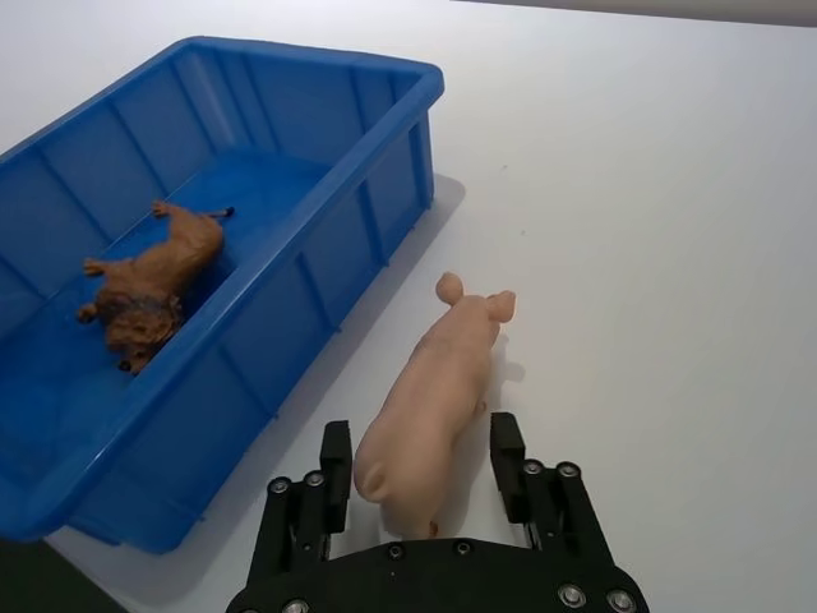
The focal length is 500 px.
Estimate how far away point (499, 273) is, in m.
0.249
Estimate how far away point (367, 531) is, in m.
0.179
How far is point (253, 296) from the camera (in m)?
0.167
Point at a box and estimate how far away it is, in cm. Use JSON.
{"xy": [370, 217], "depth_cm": 22.9}
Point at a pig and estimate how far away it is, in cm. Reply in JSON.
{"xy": [434, 382], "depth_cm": 16.2}
